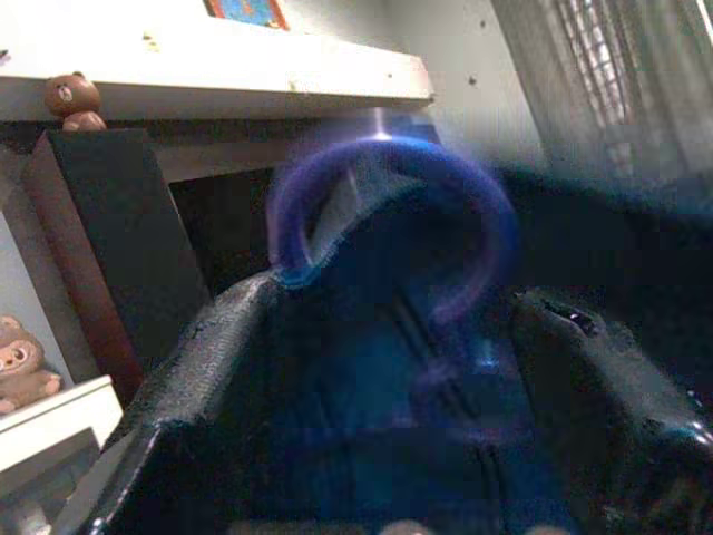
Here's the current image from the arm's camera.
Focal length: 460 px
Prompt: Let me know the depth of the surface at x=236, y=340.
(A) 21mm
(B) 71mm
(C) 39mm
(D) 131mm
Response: B

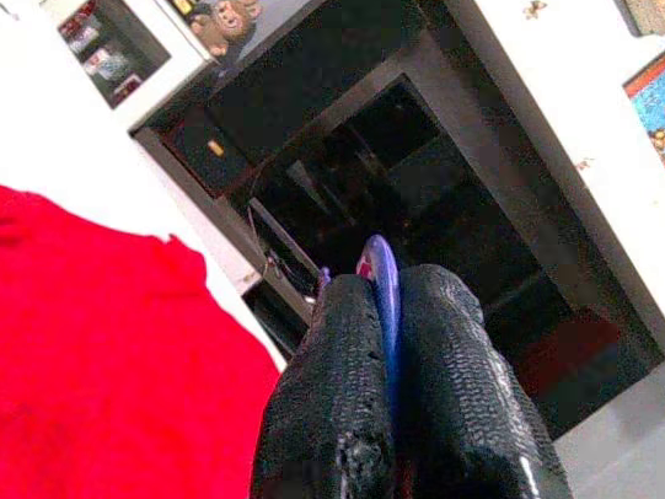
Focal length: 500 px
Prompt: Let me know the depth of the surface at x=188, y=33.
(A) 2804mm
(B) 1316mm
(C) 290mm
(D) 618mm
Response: B

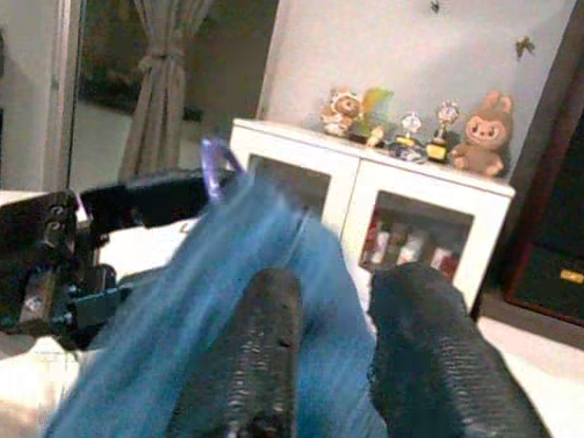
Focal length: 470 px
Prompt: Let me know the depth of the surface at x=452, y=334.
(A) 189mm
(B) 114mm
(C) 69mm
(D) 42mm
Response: C

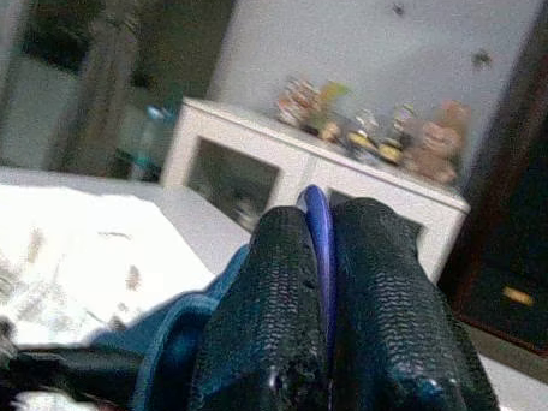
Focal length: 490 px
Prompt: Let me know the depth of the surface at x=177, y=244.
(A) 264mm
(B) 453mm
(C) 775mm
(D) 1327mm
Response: C

